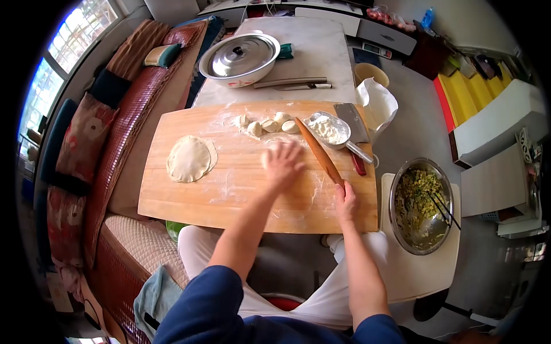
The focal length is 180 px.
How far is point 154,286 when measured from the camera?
48.8 cm

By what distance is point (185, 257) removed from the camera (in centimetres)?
46.2

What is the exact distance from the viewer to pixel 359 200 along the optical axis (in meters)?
0.525

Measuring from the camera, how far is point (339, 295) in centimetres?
41.4

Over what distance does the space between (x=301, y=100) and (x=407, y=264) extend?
0.767 m

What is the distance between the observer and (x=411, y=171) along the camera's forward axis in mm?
525

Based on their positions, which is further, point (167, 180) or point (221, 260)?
point (167, 180)

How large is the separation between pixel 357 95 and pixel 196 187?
0.768 m

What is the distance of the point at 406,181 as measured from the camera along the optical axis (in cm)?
53.5

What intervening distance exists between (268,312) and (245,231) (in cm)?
27.8

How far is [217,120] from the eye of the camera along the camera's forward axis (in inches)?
25.43

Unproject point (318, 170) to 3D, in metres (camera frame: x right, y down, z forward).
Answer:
(0.108, -0.031, 0.573)

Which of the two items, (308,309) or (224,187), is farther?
(224,187)

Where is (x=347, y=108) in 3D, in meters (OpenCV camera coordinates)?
(0.248, -0.284, 0.630)

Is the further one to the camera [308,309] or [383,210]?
[383,210]

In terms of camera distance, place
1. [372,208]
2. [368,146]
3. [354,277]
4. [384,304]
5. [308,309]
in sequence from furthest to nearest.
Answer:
[368,146] > [372,208] > [308,309] > [354,277] > [384,304]

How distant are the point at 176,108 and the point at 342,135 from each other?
1.077 metres

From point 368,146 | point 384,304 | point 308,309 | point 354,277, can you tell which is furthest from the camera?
point 368,146

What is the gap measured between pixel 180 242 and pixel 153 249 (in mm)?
305

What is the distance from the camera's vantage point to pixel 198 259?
0.462 metres

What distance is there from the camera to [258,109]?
652 mm

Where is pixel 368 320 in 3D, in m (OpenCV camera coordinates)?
(0.155, 0.262, 0.222)

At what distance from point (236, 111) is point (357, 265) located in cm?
67.4
